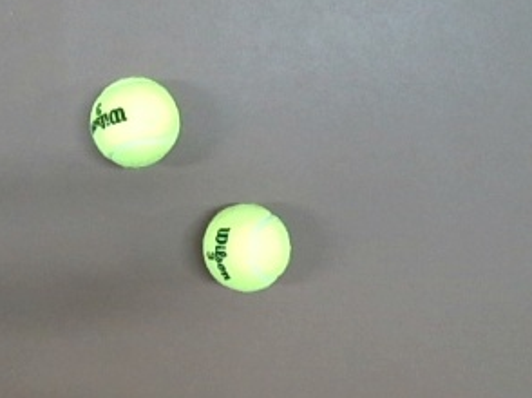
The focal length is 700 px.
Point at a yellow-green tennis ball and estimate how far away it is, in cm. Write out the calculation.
Position in the image: (134, 122)
Edge pixels: (91, 123), (180, 123)
Span in the image = 180 - 91 = 89 px
Real span ≈ 6.6 cm
Distance from the camera = focal length * real span / span in the image = 700 * 6.6 / 89 = 51.9 cm
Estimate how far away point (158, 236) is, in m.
0.585
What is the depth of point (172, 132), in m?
0.524
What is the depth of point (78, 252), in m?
0.589
